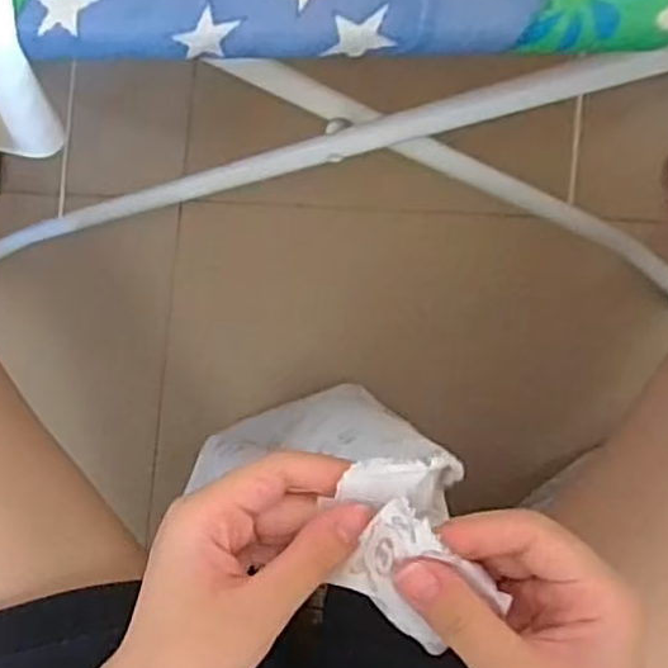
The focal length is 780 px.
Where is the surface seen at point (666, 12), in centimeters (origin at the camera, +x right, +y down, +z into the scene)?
(9.5, -9.4, 28.9)

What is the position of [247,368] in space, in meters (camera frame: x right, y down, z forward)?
(-0.094, 0.039, 0.815)

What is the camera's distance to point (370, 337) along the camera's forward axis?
835 millimetres

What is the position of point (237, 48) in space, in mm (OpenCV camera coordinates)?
(-36, -95, 288)

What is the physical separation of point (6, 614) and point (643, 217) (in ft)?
2.211

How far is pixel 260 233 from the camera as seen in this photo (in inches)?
32.27

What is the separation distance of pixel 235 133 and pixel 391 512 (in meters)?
0.617

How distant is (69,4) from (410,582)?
230 millimetres

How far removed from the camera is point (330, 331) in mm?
833

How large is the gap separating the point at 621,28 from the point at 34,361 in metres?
0.615

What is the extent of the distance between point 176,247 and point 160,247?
17mm

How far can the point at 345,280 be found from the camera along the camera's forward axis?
833 millimetres

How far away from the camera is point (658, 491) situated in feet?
1.429

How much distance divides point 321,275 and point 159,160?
0.201 meters

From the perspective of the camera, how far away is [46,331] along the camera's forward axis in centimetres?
76.3

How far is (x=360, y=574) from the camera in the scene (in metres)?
0.281

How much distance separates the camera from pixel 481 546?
0.891ft

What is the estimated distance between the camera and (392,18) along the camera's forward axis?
11.27 inches
